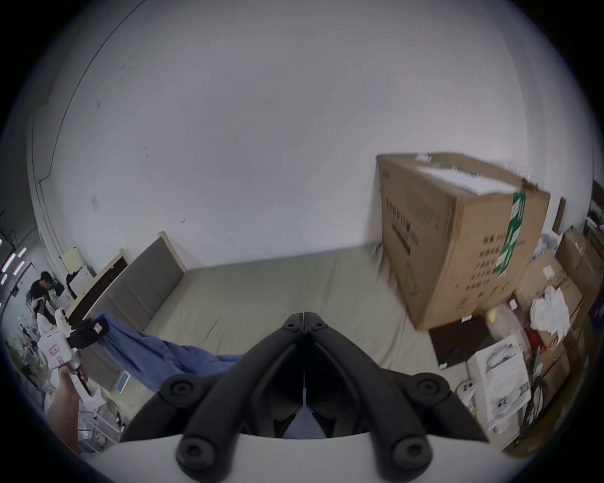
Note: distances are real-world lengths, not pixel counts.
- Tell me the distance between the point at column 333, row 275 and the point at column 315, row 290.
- approx. 12.6 cm
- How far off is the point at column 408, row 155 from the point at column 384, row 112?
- approx. 23.7 cm
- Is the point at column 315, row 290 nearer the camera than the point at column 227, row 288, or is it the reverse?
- the point at column 315, row 290
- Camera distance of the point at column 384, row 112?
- approx. 63.7 cm
